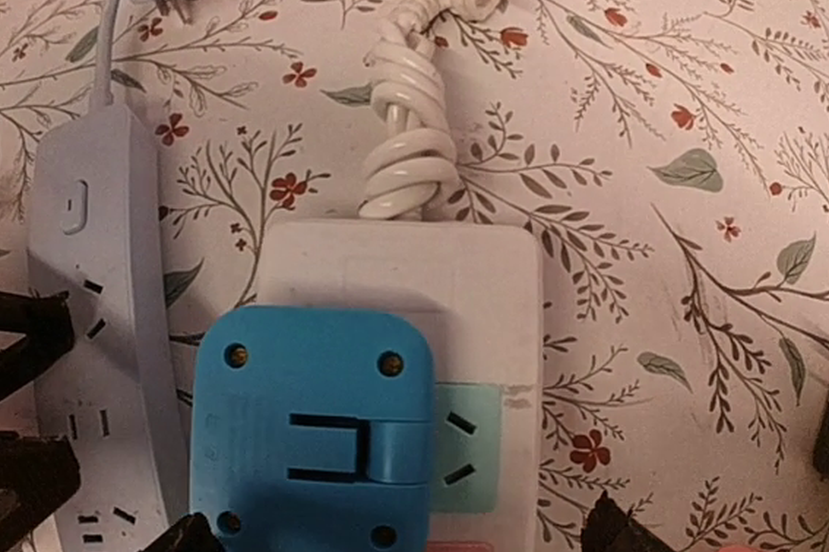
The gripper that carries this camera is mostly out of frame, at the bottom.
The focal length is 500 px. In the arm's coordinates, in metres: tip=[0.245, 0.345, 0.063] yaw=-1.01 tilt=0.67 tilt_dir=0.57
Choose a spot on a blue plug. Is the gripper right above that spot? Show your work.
Blue plug: at (310, 443)
Where the gripper would land: (401, 531)
Gap right in the picture ~ -0.020 m
Gap up in the picture ~ 0.021 m
Picture right, in the arm's axes = (cos(yaw), sin(yaw)) = (cos(-1.01), sin(-1.01)) = (0.532, -0.847)
Picture up, in the arm's axes = (-sin(yaw), cos(yaw)) = (0.847, 0.532)
Move = gap right * picture right + gap up * picture up = -0.020 * (0.532, -0.847) + 0.021 * (0.847, 0.532) = (0.007, 0.028) m
Target = tip + move = (0.245, 0.345) + (0.007, 0.028) = (0.252, 0.373) m
Length of the move = sqrt(0.007**2 + 0.028**2) = 0.029 m
Lined up (within 0.02 m)? 0.029 >= 0.02, so no
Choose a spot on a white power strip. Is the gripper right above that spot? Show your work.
White power strip: at (486, 291)
Where the gripper would land: (401, 531)
Gap right in the picture ~ 0.023 m
Gap up in the picture ~ 0.058 m
Picture right, in the arm's axes = (cos(yaw), sin(yaw)) = (cos(-1.01), sin(-1.01)) = (0.532, -0.847)
Picture up, in the arm's axes = (-sin(yaw), cos(yaw)) = (0.847, 0.532)
Move = gap right * picture right + gap up * picture up = 0.023 * (0.532, -0.847) + 0.058 * (0.847, 0.532) = (0.061, 0.011) m
Target = tip + move = (0.245, 0.345) + (0.061, 0.011) = (0.306, 0.356) m
Length of the move = sqrt(0.061**2 + 0.011**2) = 0.062 m
Lined up (within 0.02 m)? 0.062 >= 0.02, so no
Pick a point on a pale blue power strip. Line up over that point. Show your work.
Pale blue power strip: at (100, 262)
Where the gripper would land: (401, 531)
Gap right in the picture ~ -0.092 m
Gap up in the picture ~ 0.071 m
Picture right, in the arm's axes = (cos(yaw), sin(yaw)) = (cos(-1.01), sin(-1.01)) = (0.532, -0.847)
Picture up, in the arm's axes = (-sin(yaw), cos(yaw)) = (0.847, 0.532)
Move = gap right * picture right + gap up * picture up = -0.092 * (0.532, -0.847) + 0.071 * (0.847, 0.532) = (0.011, 0.116) m
Target = tip + move = (0.245, 0.345) + (0.011, 0.116) = (0.256, 0.461) m
Length of the move = sqrt(0.011**2 + 0.116**2) = 0.117 m
Already lined up (within 0.02 m)? 0.117 >= 0.02, so no
